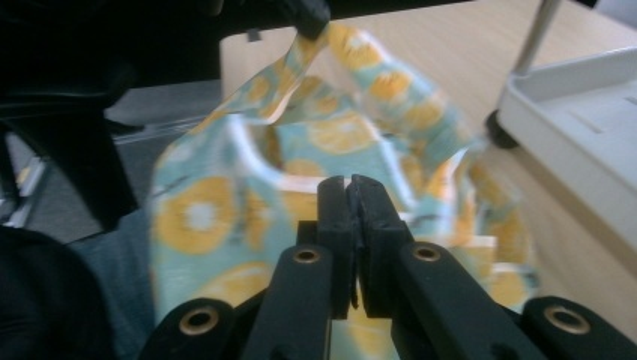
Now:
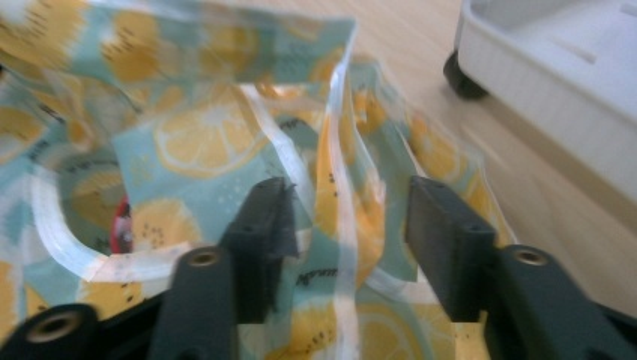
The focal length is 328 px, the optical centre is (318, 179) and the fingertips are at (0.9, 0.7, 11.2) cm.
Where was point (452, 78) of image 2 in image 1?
[492, 130]
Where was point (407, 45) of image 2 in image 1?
[457, 99]
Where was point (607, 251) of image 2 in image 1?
[596, 270]
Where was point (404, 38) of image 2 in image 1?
[455, 93]
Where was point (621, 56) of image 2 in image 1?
[620, 132]
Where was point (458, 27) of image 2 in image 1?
[501, 94]
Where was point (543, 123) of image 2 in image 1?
[559, 173]
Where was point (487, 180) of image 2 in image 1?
[521, 215]
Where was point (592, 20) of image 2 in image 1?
[603, 103]
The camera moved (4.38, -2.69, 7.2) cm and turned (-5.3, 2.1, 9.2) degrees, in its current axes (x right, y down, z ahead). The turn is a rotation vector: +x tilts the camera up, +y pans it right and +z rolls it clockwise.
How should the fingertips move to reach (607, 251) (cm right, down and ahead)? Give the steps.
In image 1: (596, 270)
Lens distortion: small
With the camera's turn undone = (596, 270) rotated by (5.3, -2.1, -9.2) degrees = (580, 194)
Shift in y = 194 − 251 = -57 px
Pixels from centre = 194 − 179 = 15 px
Depth = (focal length × move down − pixels from centre × move ahead) / shift = (328 × (-2.69) − 15 × 7.2) / (-57) = (-882.32 − 108) / (-57) = -990.32 / (-57) = 17.4 cm
Right of the camera ≈ 15.5 cm
Down from the camera ≈ 3.8 cm
Offset = (right, down, depth) − fingertips = (15.5, 3.8, 17.4) − (0.9, 0.7, 11.2) = (14.6, 3.1, 6.2) cm
Between the fingers? no
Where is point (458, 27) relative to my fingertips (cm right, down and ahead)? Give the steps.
In image 1: (501, 94)
Lens distortion: small
With the camera's turn undone = (501, 94) rotated by (5.3, -2.1, -9.2) degrees = (473, 35)
Shift in x = 473 − 458 = 15 px
Pixels from centre = 473 − 318 = 155 px
Depth = (focal length × move right − pixels from centre × move ahead) / shift = (328 × 4.38 − 155 × 7.2) / 15 = (1436.64 − 1116) / 15 = 320.64 / 15 = 21.4 cm
Right of the camera ≈ 9.2 cm
Down from the camera ≈ -10.0 cm
Offset = (right, down, depth) − fingertips = (9.2, -10.0, 21.4) − (0.9, 0.7, 11.2) = (8.3, -10.7, 10.2) cm
Between the fingers? no
